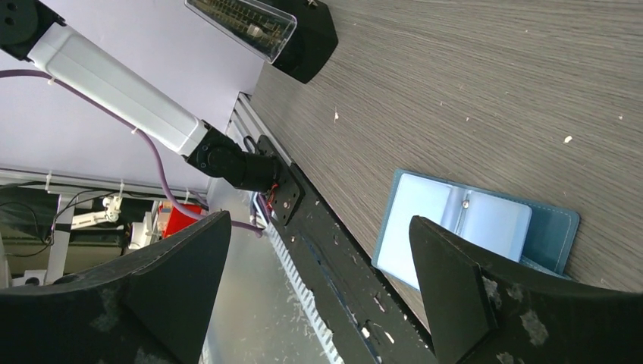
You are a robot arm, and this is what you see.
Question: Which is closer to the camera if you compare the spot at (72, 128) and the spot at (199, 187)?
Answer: the spot at (72, 128)

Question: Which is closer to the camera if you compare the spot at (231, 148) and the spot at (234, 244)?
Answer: the spot at (231, 148)

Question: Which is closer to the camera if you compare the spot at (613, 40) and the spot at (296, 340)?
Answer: the spot at (613, 40)

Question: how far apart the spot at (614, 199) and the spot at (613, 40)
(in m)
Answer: 0.104 m

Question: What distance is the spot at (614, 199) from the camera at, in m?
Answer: 0.199 m

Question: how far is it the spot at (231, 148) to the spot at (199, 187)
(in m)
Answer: 0.422 m

